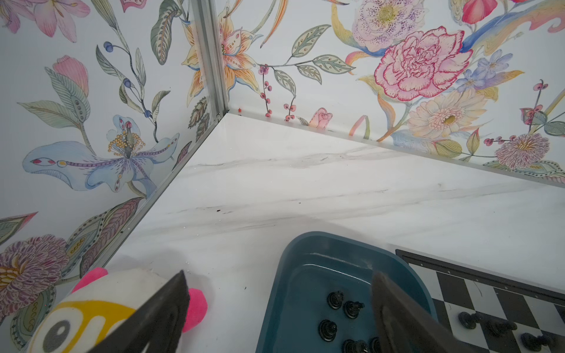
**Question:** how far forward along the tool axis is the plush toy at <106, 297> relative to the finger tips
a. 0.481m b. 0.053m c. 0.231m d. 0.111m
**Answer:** b.

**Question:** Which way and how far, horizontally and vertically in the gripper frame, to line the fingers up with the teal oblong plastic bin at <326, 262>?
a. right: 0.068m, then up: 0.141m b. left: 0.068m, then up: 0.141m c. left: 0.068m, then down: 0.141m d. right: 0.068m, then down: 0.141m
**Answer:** d.

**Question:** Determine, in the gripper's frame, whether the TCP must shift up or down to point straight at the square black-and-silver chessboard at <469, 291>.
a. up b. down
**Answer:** b.

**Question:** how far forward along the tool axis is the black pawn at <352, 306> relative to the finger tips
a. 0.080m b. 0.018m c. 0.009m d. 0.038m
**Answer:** a.

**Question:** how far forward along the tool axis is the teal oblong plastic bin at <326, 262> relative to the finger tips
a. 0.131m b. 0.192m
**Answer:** a.

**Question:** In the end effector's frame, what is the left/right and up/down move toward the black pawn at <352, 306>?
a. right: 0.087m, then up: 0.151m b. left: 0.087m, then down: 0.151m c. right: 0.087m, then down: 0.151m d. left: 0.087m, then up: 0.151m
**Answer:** c.

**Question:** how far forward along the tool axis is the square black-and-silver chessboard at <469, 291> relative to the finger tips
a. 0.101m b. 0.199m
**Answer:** a.

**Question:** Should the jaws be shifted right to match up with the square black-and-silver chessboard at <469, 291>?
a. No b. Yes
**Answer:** b.

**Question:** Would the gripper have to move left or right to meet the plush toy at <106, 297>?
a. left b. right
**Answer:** a.

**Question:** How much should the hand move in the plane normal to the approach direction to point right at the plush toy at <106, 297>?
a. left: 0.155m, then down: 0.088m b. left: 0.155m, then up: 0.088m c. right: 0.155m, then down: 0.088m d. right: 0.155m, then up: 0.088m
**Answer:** a.

